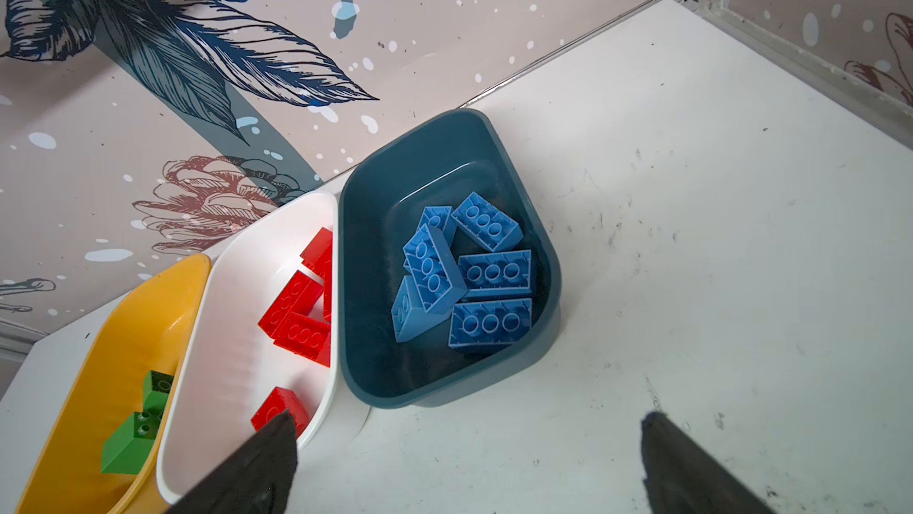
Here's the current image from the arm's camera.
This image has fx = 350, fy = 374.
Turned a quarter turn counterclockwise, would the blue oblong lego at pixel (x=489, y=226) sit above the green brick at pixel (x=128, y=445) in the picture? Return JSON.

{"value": "yes"}

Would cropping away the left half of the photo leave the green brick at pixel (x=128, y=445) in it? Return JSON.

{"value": "no"}

